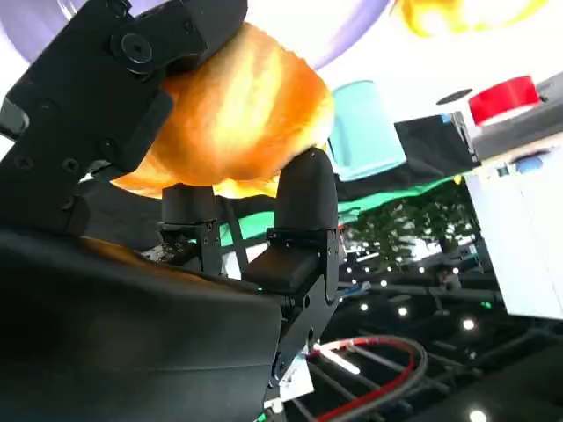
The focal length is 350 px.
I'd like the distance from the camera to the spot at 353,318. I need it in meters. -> I'd say 5.633 m.
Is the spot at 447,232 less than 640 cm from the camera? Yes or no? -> yes
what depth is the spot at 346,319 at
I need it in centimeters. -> Roughly 568.6 cm.
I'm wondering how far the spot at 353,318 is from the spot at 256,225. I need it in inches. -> They're about 203.7 in apart.
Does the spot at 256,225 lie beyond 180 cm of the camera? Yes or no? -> no
